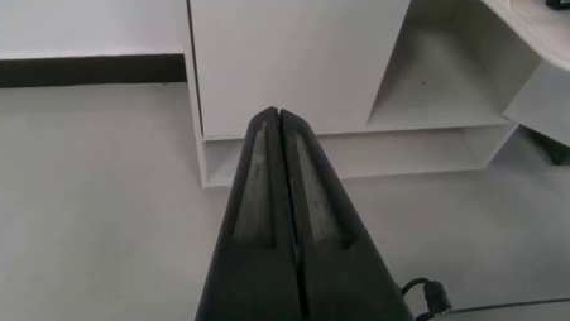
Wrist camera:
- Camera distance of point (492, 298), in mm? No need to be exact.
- about 567 mm
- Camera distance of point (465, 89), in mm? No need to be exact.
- about 627 mm
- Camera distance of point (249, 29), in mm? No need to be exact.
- about 420 mm
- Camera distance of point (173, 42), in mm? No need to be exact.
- about 696 mm
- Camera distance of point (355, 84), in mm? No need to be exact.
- about 503 mm
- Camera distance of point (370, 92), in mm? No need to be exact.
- about 518 mm
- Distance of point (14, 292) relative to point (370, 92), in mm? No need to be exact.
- about 515 mm
